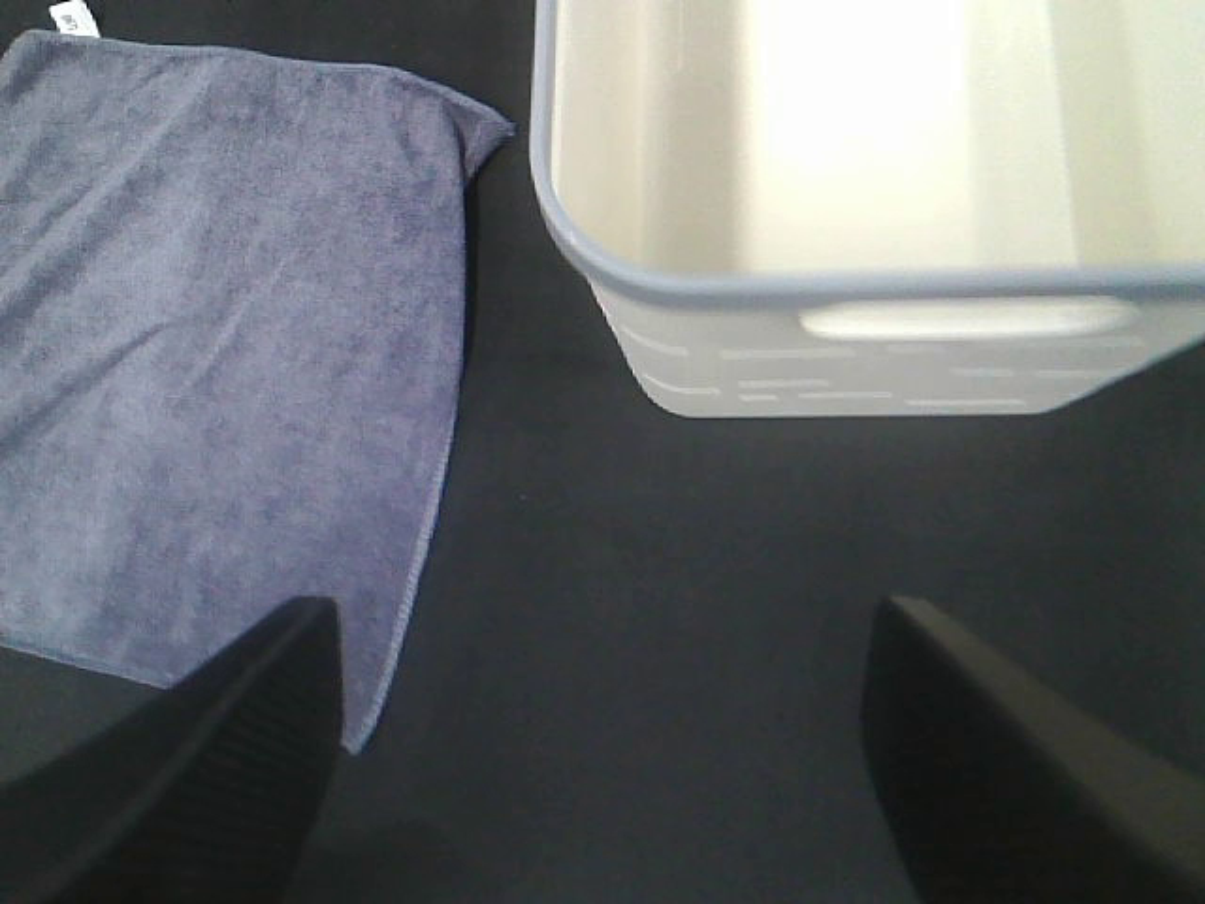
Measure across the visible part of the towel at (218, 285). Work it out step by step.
Real size ≈ 34.4 cm
Endpoints: (144, 680), (262, 55)
Apparent size = √((262 − 144)² + (680 − 55)²) = 636 px
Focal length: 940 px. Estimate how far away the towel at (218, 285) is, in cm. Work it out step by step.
Distance = focal length × real size ÷ apparent size = 940 × 34.4 ÷ 636 = 50.8 cm
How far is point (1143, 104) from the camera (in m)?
0.406
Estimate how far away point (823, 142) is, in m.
0.478
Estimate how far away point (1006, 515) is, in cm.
43.9
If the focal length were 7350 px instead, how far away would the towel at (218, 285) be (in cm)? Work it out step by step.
Distance = focal length × real size ÷ apparent size = 7350 × 34.4 ÷ 636 = 397.5 cm
